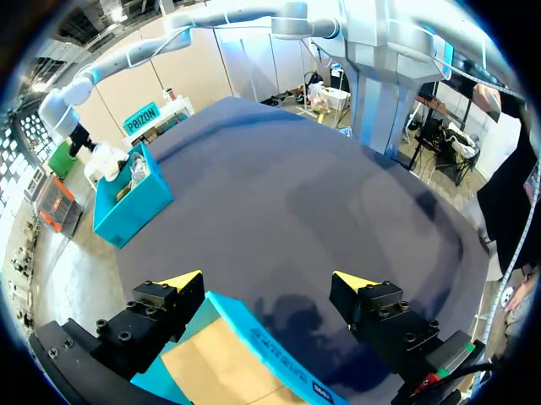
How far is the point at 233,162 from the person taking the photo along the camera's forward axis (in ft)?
2.015

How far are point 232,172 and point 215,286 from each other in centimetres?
36.6

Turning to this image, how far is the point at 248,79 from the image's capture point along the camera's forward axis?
2.017 m

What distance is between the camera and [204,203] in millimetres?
527

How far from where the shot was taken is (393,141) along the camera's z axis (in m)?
0.761

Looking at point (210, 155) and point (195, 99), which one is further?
point (195, 99)

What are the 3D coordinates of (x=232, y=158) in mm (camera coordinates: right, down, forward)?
(-134, -179, 630)

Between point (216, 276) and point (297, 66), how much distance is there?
3.167m

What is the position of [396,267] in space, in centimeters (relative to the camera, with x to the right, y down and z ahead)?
(30.3, 14.2, 32.6)

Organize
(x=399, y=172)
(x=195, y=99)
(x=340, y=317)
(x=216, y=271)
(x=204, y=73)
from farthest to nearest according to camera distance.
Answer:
(x=195, y=99) > (x=204, y=73) > (x=399, y=172) > (x=216, y=271) > (x=340, y=317)

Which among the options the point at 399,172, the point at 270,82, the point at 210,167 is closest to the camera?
the point at 399,172

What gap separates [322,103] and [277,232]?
2.347 metres

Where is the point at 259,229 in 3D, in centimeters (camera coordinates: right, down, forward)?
(-2.4, 5.8, 44.7)

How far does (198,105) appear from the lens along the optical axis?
75.04 inches

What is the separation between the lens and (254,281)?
0.374 metres

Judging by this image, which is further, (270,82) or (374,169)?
(270,82)

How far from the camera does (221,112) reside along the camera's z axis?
911mm

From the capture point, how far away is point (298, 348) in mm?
274

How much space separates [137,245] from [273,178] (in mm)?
512

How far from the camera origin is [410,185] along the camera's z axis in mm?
440

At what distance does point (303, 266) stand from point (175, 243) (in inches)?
14.14

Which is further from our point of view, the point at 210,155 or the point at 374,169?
the point at 210,155

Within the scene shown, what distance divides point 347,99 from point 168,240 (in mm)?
2611
